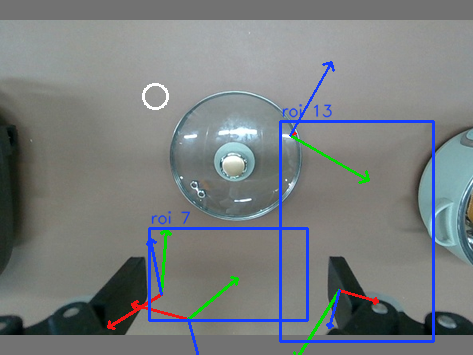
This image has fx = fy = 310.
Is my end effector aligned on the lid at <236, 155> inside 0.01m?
No.

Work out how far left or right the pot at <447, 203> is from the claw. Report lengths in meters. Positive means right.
+0.30

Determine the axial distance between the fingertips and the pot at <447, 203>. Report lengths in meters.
0.30

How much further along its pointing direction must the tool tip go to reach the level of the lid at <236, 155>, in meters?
0.37

